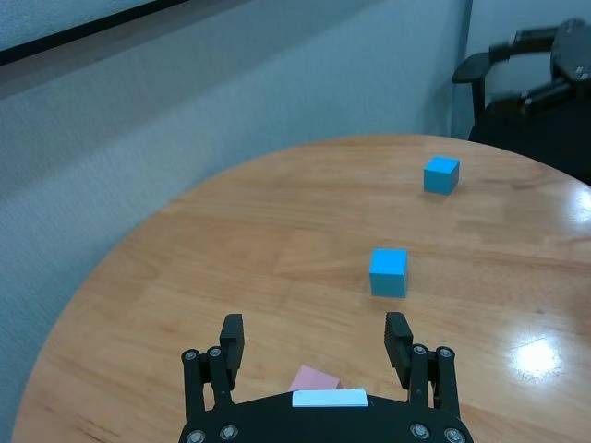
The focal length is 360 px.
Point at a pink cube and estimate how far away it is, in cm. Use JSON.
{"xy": [314, 377], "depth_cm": 24.9}
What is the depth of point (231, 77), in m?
0.585
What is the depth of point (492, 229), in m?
0.358
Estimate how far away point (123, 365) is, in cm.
33.5
